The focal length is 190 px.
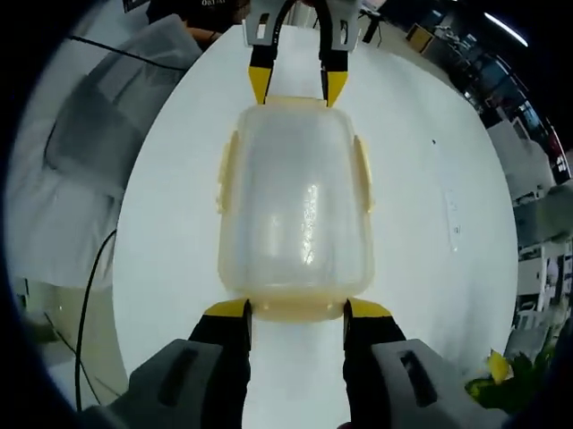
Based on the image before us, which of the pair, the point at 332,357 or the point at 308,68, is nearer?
the point at 332,357

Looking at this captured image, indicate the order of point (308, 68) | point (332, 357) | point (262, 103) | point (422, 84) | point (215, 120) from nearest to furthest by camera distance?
point (262, 103), point (332, 357), point (215, 120), point (308, 68), point (422, 84)

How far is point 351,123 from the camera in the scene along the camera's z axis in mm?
288

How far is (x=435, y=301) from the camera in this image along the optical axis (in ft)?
0.77

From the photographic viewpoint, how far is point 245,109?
272 millimetres

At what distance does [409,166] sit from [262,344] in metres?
0.36

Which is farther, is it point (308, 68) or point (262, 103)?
point (308, 68)

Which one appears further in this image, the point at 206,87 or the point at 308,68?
the point at 308,68

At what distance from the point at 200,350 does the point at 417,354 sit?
8.1 centimetres

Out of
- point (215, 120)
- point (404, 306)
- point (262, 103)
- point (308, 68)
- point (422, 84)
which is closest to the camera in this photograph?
point (262, 103)

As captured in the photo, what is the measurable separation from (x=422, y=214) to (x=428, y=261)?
0.08 meters

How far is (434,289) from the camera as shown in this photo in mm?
240

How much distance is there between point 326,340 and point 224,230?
18.8 cm

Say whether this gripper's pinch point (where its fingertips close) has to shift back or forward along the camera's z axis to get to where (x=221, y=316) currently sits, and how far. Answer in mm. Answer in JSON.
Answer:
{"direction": "back", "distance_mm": 47}

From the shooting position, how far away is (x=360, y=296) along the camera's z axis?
0.22 m

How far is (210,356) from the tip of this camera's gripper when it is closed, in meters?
0.09

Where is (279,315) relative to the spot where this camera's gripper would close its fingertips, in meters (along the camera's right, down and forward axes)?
(-0.021, 0.012, -0.010)

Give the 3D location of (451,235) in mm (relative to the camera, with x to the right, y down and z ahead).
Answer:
(306, 35, 271)

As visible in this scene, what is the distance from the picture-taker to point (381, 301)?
22.5 cm

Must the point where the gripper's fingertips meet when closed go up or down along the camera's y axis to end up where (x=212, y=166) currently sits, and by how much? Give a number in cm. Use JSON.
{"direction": "up", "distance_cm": 12.6}

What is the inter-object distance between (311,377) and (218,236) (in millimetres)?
227

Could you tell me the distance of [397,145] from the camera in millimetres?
299

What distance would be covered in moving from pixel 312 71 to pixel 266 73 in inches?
10.81

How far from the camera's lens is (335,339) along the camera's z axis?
205mm

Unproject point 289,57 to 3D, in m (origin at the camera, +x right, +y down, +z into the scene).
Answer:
(-0.009, -0.382, 0.333)

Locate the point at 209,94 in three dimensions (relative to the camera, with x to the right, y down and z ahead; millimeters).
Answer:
(-158, -230, 273)

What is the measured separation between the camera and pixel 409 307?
0.745ft
